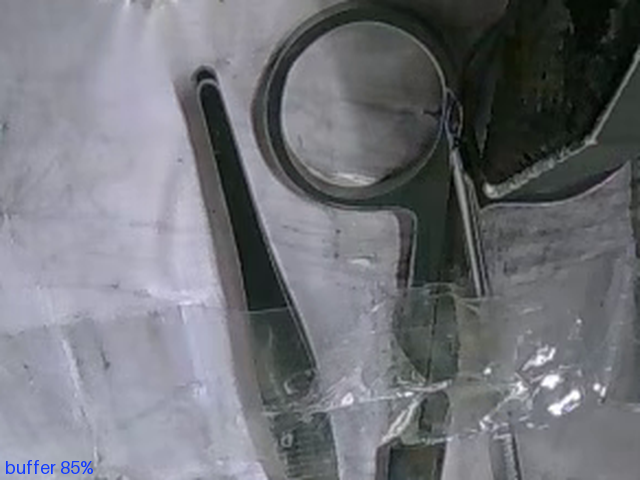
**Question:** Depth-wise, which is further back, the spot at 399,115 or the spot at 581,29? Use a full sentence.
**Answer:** As for the spot at 399,115 and the spot at 581,29, the farther away is the spot at 399,115.

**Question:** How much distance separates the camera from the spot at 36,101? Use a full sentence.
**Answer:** The spot at 36,101 lies at roughly 95 millimeters from the camera.

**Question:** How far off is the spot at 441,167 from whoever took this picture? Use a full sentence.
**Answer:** The depth of the spot at 441,167 is 106 millimeters.

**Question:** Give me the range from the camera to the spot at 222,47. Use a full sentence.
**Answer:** The spot at 222,47 lies at roughly 94 millimeters from the camera.

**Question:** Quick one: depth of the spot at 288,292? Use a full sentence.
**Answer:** The estimated depth of the spot at 288,292 from the camera is 116 millimeters.

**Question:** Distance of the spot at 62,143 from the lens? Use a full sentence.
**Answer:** Looking through the camera, the spot at 62,143 is about 98 millimeters away.

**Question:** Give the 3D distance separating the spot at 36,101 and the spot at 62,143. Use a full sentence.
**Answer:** A string stretched from the spot at 36,101 to the spot at 62,143 would measure 6 millimeters.

